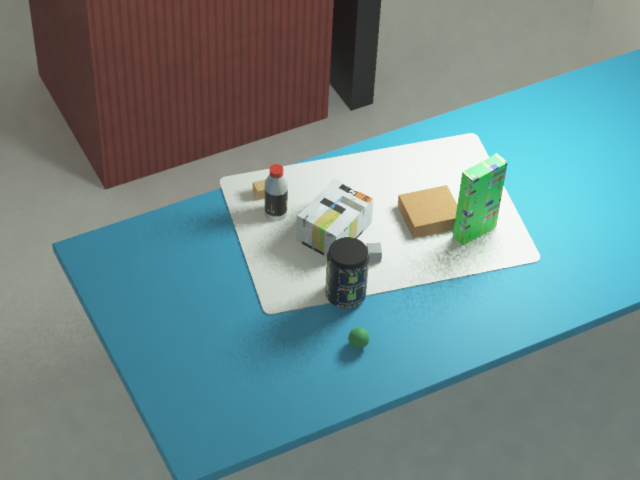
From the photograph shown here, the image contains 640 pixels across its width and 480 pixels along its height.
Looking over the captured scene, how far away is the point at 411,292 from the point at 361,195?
238 millimetres

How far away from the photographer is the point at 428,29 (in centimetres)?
477.7

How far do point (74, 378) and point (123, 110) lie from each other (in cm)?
76.5

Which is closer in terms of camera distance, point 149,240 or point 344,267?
point 344,267

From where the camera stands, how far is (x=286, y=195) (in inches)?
123.82

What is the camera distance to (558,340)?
3014 mm

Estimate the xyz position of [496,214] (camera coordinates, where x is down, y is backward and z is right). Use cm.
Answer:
(-5.4, -316.0, 37.6)

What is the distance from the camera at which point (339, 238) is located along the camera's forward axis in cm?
297.4

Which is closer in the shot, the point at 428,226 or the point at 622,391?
the point at 428,226

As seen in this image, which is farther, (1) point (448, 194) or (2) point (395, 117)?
(2) point (395, 117)

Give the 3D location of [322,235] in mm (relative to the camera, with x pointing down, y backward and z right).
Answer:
(-9, -3079, 5)

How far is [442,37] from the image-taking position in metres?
4.752

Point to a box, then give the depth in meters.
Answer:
(428, 210), 3.172 meters

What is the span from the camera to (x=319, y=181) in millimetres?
3272

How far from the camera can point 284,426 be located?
2.822 m

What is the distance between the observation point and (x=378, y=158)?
131.02 inches

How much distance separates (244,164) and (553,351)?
1.071m

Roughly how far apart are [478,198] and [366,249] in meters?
0.282
